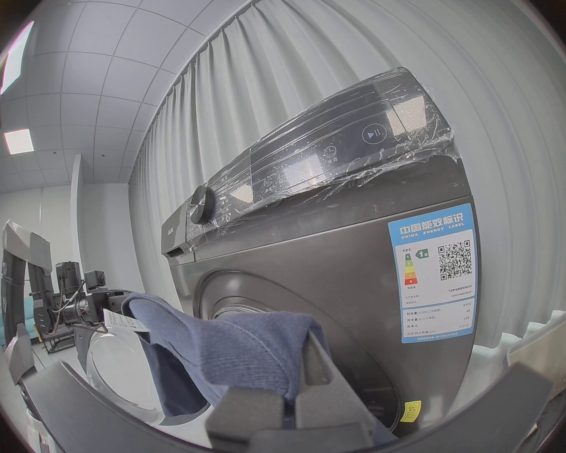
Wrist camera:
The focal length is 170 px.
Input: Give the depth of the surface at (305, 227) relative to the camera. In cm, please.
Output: approx. 15.1 centimetres
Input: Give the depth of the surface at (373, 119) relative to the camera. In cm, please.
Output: approx. 10.6 centimetres
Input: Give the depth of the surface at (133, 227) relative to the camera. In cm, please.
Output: approx. 272.4 centimetres
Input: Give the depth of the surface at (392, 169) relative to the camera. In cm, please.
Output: approx. 10.1 centimetres
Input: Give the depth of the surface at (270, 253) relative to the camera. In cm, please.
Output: approx. 18.0 centimetres
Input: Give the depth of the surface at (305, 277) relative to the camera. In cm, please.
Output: approx. 15.9 centimetres
